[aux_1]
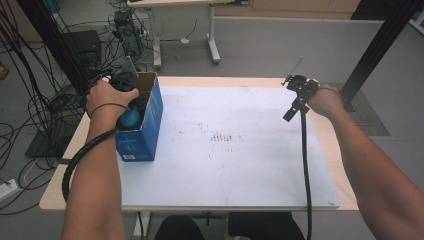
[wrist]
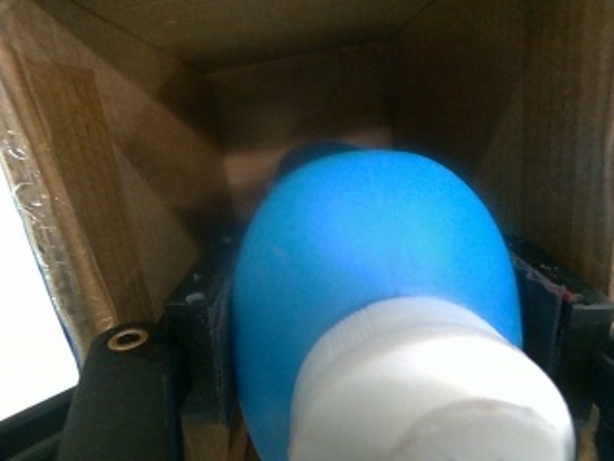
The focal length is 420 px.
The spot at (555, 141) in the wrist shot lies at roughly nine centimetres from the camera.
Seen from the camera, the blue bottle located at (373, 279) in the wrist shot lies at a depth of seven centimetres.
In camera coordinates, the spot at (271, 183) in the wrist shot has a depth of twenty-three centimetres.
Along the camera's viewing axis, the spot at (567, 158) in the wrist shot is eight centimetres out.
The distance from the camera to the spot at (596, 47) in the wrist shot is seven centimetres.
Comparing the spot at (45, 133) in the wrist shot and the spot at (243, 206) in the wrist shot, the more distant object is the spot at (243, 206) in the wrist shot.
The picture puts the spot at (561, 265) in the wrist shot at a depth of seven centimetres.
